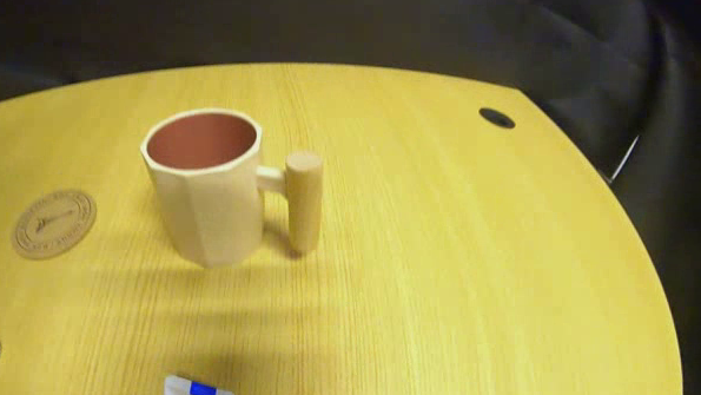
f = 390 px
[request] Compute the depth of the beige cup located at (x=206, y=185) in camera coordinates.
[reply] 0.205 m.
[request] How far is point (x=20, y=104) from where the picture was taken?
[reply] 0.471 m.
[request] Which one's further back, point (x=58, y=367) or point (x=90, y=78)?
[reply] Point (x=90, y=78).
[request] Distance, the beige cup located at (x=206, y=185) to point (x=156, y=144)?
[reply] 0.061 m.
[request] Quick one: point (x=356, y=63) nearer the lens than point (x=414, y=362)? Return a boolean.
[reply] False
